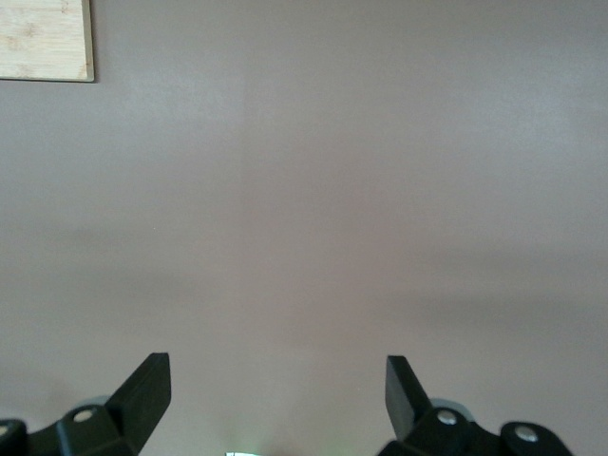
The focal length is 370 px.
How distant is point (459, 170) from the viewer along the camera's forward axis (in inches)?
20.98

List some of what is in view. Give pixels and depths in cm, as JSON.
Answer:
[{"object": "table", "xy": [275, 380], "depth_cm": 62.7}]

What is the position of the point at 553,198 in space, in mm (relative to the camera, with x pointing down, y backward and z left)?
(-46, -530, -359)

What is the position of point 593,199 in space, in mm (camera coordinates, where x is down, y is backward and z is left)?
(-44, -526, -414)

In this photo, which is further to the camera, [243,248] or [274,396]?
[274,396]

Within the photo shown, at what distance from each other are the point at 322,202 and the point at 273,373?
30.5cm

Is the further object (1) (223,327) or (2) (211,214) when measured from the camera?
(1) (223,327)

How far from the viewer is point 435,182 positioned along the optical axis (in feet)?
1.77

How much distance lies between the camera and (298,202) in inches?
22.11

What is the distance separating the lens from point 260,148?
21.64 inches

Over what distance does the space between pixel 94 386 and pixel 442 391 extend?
0.61m

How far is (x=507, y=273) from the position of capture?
55.7 cm

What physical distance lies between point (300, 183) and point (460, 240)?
10.07 inches

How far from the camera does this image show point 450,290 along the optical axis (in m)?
0.57

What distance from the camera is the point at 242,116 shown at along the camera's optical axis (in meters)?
0.54

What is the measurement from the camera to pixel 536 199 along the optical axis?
1.746ft

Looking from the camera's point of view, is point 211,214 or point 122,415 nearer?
point 122,415

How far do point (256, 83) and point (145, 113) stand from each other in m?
0.17
